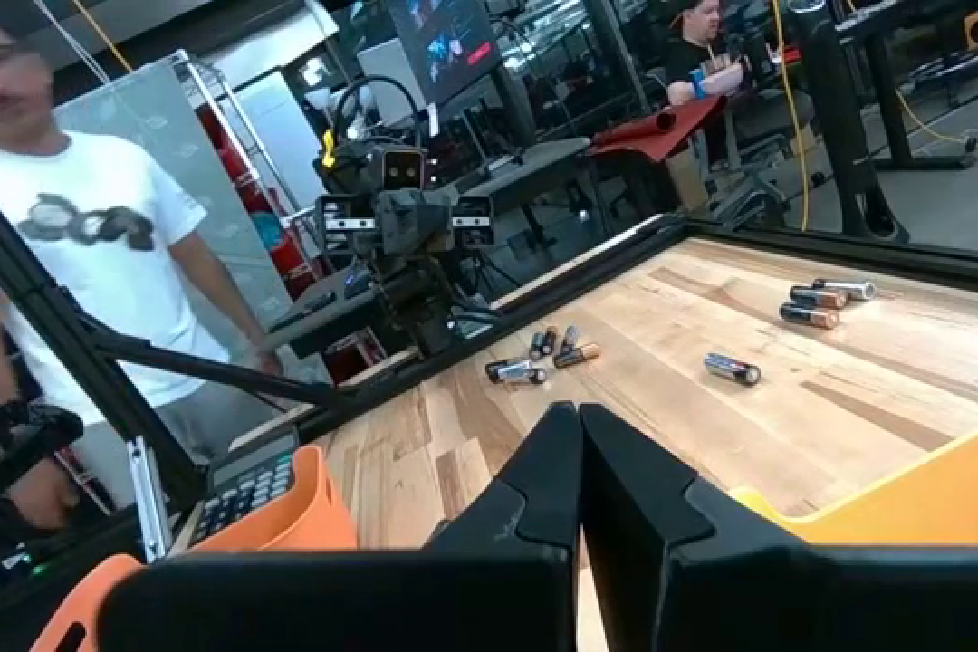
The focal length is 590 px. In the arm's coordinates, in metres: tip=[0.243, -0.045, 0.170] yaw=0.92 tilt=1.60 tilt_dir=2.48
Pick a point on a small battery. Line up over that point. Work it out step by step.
Small battery: at (797, 314)
Going straight down, the gripper lands: below the image
Error right in the image ≈ 0.149 m
Error up in the image ≈ 0.355 m
Image right, in the arm's axes = (cos(yaw), sin(yaw)) = (cos(0.92), sin(0.92)) = (0.606, 0.796)
Image up, in the arm's axes = (-sin(yaw), cos(yaw)) = (-0.796, 0.606)
Move = error right × image right + error up × image up = 0.149 × (0.606, 0.796) + 0.355 × (-0.796, 0.606) = (-0.192, 0.334) m
Goal = tip + move = (0.243, -0.045) + (-0.192, 0.334) = (0.051, 0.289) m
Distance to move = √((-0.192)² + 0.334²) = 0.385 m
Already lined up (within 0.02 m)? 0.385 ≥ 0.02, so no
